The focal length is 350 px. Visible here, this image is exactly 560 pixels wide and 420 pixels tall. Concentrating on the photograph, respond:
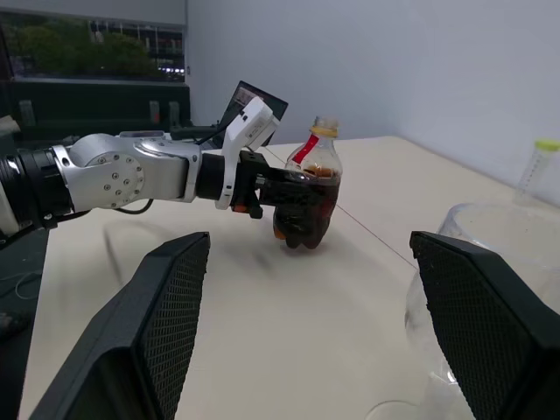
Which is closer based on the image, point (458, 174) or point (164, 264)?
point (164, 264)

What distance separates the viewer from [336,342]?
0.999ft

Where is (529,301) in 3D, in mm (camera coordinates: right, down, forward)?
(48, 17, 64)

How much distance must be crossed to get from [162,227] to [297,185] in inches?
7.24

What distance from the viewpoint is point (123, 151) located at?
295 millimetres

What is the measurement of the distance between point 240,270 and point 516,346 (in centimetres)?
32.6

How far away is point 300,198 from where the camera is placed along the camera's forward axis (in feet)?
1.206

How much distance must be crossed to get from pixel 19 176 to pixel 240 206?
0.618ft

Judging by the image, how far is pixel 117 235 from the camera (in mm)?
406

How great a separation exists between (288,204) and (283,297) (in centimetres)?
9.7

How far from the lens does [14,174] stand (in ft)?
0.868

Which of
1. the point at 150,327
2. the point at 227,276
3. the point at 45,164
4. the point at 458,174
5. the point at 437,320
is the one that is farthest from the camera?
the point at 458,174

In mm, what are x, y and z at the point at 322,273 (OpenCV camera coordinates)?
(52, 68, 384)

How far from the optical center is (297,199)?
36.7 cm

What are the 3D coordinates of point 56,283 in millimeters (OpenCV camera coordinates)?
(-215, 69, 333)

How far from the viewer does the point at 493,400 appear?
0.217ft

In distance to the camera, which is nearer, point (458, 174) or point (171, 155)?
point (171, 155)

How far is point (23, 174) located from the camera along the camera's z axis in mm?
267

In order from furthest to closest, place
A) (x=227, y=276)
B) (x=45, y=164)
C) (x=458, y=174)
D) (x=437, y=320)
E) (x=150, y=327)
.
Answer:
(x=458, y=174) > (x=227, y=276) > (x=45, y=164) > (x=437, y=320) > (x=150, y=327)

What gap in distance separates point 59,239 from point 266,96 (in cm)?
65.9

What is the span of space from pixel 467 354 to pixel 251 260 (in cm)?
32.6

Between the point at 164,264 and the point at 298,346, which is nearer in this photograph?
the point at 164,264

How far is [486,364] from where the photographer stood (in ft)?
0.224
